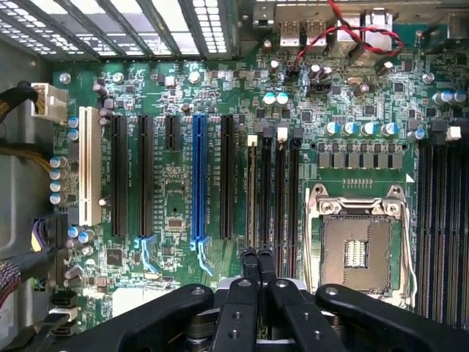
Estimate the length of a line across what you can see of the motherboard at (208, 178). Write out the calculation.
Actual size ≈ 27.0 cm
Edge pixels: (51, 189), (418, 165)
Size in the image = √((418 - 51)² + (189 - 165)²) = 368 px
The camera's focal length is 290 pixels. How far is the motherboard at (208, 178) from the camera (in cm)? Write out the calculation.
Distance = focal length · actual size / size in the image = 290 · 27.0 / 368 = 21.3 cm
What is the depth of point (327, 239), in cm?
21.1
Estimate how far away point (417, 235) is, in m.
0.21
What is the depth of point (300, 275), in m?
0.21
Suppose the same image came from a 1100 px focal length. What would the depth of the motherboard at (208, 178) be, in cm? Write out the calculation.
Distance = focal length · actual size / size in the image = 1100 · 27.0 / 368 = 80.7 cm
